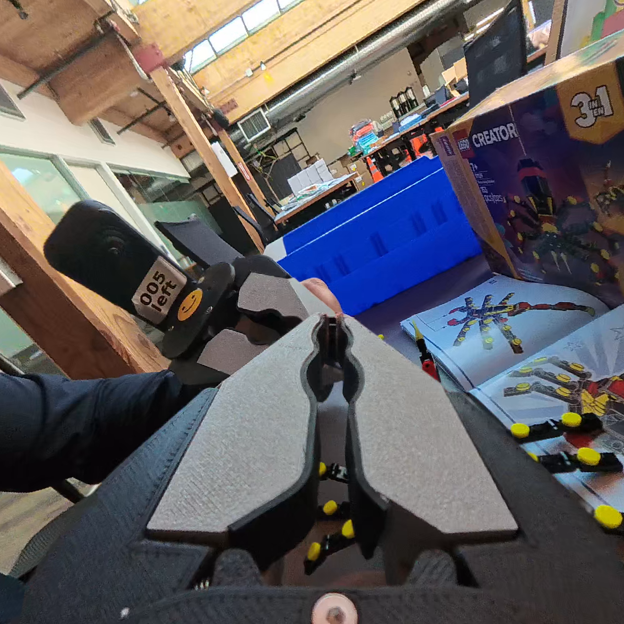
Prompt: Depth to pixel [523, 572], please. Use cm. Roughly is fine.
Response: About 5 centimeters.

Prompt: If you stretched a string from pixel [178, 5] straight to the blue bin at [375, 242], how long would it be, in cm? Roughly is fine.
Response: approx 592 centimeters

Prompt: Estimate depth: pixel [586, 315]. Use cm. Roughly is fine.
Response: Somewhere near 24 centimeters.

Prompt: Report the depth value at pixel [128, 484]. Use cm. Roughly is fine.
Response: I'd say 7 centimeters.

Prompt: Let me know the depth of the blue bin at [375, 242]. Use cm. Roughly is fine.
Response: Roughly 43 centimeters from the viewpoint.

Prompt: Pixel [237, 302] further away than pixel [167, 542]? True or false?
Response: true

